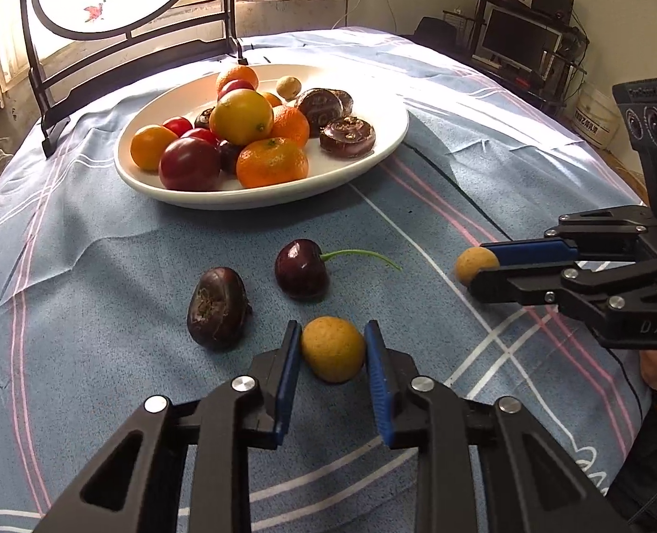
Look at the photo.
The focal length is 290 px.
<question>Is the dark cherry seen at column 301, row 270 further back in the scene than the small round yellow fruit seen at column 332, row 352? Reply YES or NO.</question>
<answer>YES</answer>
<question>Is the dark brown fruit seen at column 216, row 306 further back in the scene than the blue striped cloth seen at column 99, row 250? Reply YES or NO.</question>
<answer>NO</answer>
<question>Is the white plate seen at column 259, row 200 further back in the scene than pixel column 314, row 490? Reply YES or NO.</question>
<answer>YES</answer>
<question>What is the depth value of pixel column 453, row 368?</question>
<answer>About 12.6 cm from the camera.</answer>
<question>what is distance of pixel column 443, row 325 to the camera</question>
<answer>Pixel column 443, row 325 sits about 13.9 cm away.</answer>
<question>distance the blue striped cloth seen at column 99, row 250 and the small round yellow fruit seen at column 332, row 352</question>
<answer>It's about 15.9 cm.</answer>
